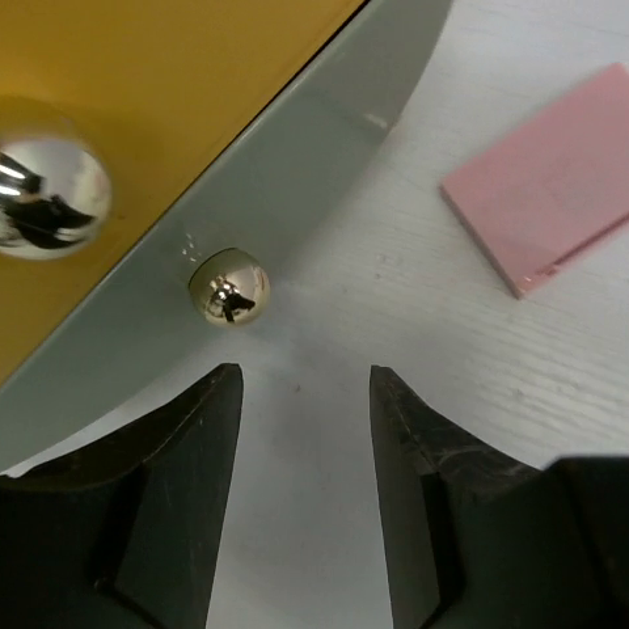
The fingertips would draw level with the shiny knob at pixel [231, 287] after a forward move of 1.0 centimeters.
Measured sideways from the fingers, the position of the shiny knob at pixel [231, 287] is 1.8 centimeters left.
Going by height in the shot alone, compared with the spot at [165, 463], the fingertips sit higher.
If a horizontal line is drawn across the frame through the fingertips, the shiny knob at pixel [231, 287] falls above it.
